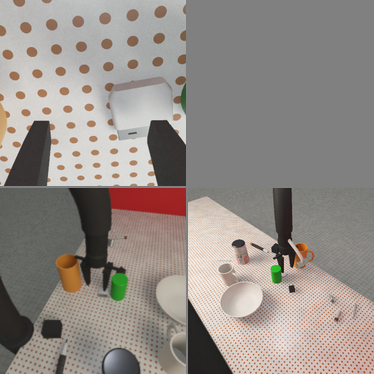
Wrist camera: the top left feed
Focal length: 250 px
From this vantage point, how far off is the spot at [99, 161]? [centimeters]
Roughly 17.5 centimeters.
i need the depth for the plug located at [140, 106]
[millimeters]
Close to 139 millimeters.
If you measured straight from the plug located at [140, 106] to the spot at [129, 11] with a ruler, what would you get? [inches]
Estimated: 2.0 inches.
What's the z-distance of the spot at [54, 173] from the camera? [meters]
Close to 0.182 meters.
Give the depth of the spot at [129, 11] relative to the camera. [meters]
Its depth is about 0.119 meters.
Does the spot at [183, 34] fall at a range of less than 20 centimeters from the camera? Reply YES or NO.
YES
